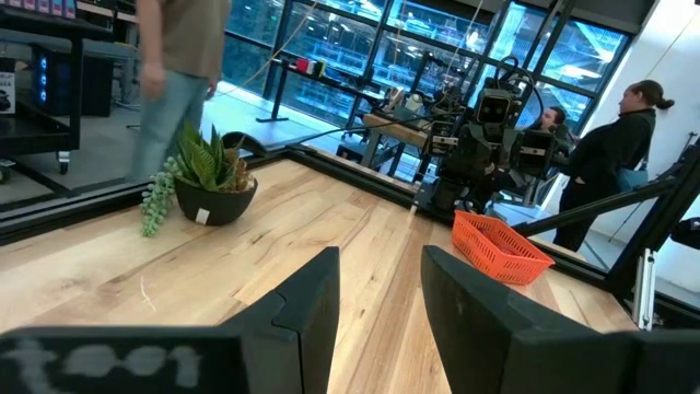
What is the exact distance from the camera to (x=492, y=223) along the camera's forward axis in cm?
68.1

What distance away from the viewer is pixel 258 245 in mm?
444

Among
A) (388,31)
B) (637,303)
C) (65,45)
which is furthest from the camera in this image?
(388,31)

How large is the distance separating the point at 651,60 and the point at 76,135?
4.452 meters

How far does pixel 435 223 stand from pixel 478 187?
0.115 m

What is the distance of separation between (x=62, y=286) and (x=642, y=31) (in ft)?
13.921

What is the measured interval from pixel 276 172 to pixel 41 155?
2260 millimetres

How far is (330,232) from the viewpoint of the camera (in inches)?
21.41

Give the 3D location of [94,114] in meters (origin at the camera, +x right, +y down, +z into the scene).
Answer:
(-2.184, -0.733, 2.974)

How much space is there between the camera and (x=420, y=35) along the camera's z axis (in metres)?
3.690

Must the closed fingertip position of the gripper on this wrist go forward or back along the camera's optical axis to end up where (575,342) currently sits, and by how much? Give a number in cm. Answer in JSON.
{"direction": "back", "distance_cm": 6.4}

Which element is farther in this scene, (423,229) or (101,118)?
(101,118)

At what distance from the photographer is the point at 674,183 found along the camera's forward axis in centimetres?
60.4

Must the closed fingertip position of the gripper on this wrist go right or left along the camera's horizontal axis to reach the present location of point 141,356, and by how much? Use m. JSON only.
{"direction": "left", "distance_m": 0.031}

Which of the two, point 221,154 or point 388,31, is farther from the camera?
point 388,31

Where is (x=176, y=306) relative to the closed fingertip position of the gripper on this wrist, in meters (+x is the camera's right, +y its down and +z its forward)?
(-0.166, 0.075, 0.203)

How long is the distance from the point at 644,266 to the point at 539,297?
0.229 metres

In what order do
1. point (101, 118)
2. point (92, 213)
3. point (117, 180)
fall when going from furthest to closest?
point (101, 118) > point (117, 180) > point (92, 213)

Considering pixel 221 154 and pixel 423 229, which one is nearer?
pixel 221 154

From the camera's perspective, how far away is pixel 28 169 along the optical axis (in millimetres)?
1972

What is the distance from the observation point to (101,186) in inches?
80.63

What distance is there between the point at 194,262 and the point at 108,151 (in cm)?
266.5

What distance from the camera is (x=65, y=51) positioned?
7.641ft

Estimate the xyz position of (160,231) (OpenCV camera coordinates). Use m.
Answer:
(-0.220, 0.035, 0.405)

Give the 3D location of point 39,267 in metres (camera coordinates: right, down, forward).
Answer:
(-0.268, 0.057, 0.301)

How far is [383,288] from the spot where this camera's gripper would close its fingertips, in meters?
0.351

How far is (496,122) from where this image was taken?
568 mm
